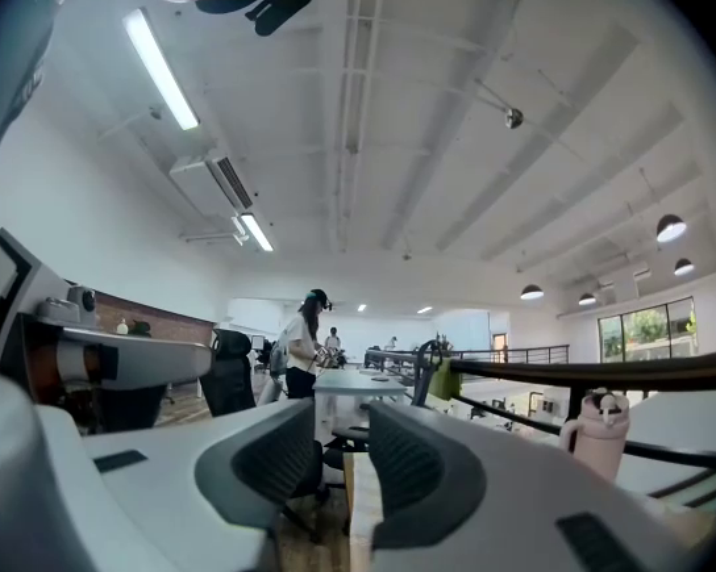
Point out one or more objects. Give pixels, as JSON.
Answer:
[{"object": "pink bottle", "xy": [596, 431]}]

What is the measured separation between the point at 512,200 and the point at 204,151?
4763mm

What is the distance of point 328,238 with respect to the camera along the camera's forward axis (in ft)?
14.31

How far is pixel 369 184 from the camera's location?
3082mm

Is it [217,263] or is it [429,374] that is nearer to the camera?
[429,374]

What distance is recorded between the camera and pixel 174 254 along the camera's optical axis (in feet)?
8.89

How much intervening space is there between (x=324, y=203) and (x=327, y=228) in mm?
748

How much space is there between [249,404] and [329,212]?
10.396 feet

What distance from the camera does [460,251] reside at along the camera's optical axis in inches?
192.33

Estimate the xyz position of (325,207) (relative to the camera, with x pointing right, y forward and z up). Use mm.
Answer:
(-560, 3419, 1422)

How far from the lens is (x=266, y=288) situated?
4.47 m

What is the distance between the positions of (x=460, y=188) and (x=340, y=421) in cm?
427.3

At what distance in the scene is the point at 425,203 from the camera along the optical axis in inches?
137.21

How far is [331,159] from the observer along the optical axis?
2.38m

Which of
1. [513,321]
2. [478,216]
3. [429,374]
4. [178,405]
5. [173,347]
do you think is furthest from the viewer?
[513,321]

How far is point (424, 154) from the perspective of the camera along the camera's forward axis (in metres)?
2.53

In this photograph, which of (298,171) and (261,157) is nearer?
(261,157)

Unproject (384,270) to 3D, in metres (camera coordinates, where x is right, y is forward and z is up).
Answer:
(0.667, 4.883, 0.391)
